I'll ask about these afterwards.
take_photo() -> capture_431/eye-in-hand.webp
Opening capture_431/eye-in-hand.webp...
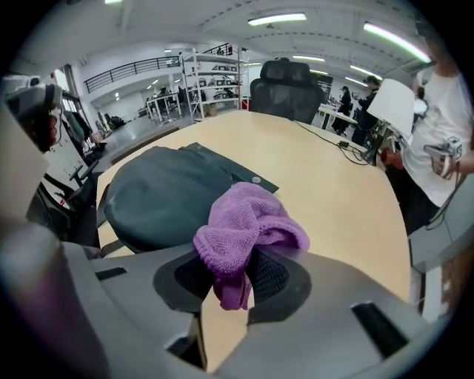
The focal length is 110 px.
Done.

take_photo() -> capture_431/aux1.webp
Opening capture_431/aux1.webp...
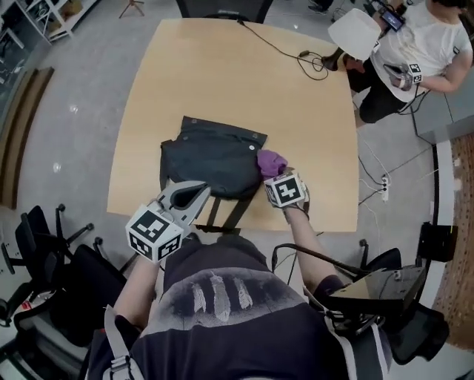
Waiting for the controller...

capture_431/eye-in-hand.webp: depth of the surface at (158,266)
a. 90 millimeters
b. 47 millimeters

b

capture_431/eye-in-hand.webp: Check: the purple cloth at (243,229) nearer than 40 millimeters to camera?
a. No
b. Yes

a

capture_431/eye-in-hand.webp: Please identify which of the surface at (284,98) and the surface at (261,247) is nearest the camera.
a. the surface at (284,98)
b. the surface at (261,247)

b

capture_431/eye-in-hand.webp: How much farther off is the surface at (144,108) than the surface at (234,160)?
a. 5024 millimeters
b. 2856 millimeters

b

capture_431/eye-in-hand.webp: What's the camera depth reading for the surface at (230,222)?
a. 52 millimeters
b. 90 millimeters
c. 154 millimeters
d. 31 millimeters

b

